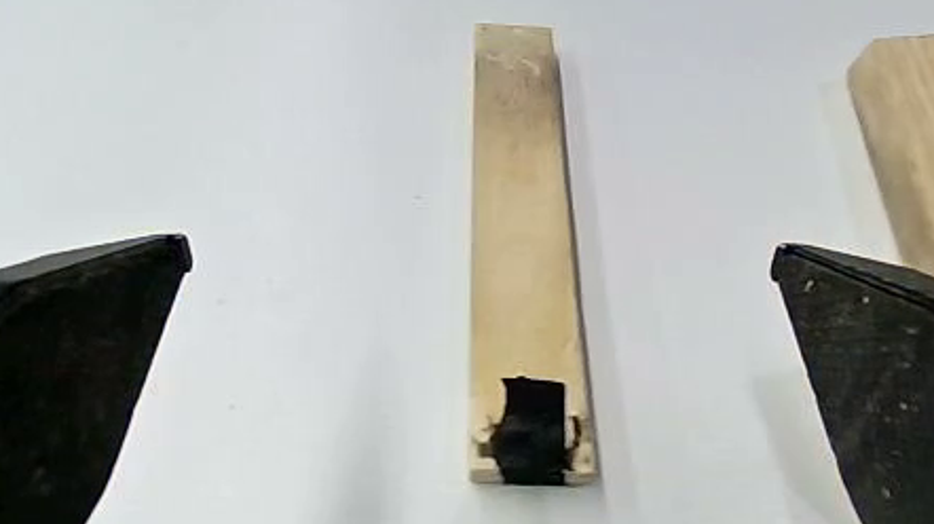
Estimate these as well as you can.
**Question:** is the short crossbar at (520, 182) over 0.014 meters wide
True or false?
**Answer:** true

**Question:** What's the distance to the short crossbar at (520, 182) from the camera position? [meters] Roughly is fine.
**Answer:** roughly 0.17 meters

